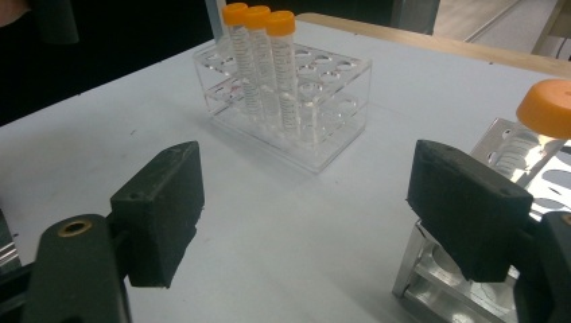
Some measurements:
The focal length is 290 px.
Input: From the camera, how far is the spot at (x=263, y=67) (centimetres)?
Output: Around 23.9 cm
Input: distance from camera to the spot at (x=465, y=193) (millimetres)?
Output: Around 79 mm
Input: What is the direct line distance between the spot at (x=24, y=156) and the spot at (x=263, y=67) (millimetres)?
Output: Around 282 mm
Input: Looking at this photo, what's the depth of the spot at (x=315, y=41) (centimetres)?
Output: Around 46.8 cm
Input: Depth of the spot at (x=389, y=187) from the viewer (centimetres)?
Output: Around 23.9 cm
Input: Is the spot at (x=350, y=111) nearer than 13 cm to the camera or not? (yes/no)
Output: No
